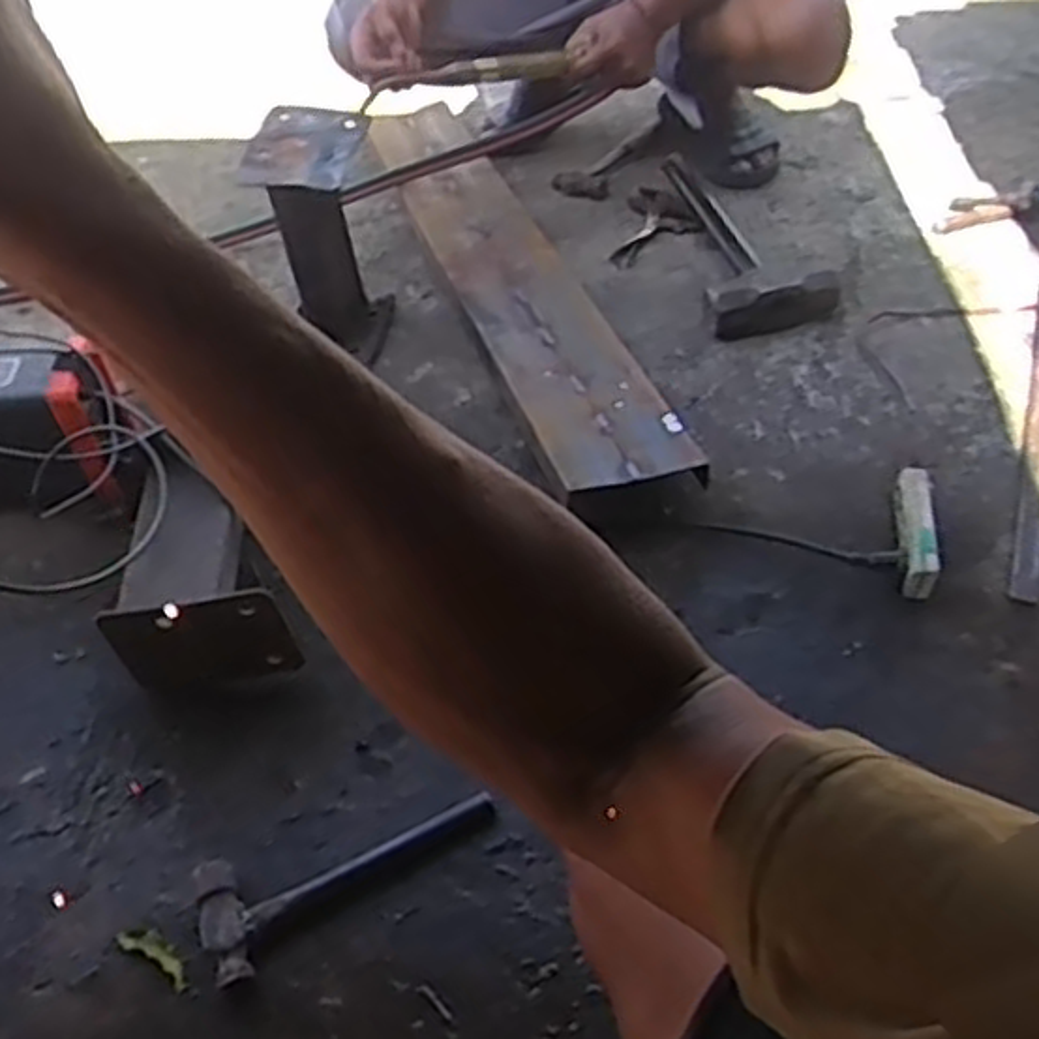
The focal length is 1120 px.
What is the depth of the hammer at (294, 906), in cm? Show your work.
Opposite edges: (214, 975), (489, 796)
True size across the line of sight ≈ 28.1 cm
Apparent size = sqrt((489 - 214)^2 + (975 - 796)^2) = 328 px
Distance from the camera = focal length * true size / apparent size = 1120 * 28.1 / 328 = 96.0 cm
